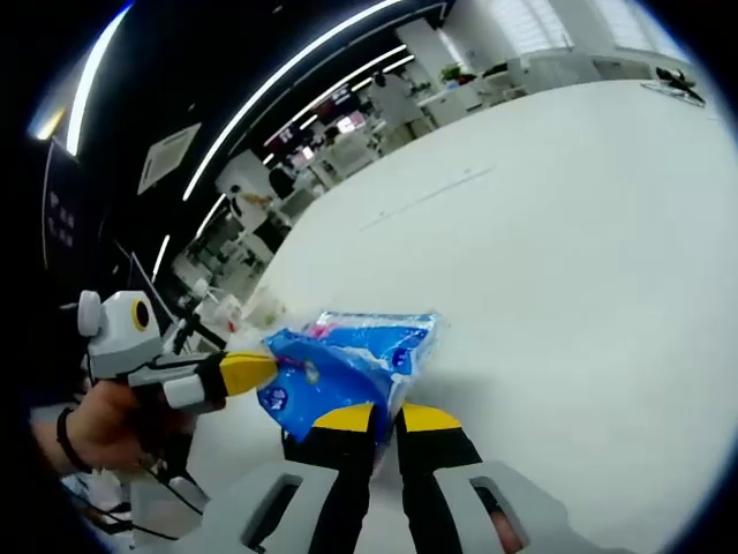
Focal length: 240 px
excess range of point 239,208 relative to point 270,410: 2541 millimeters
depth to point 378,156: 2383 millimeters
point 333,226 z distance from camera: 649 millimeters
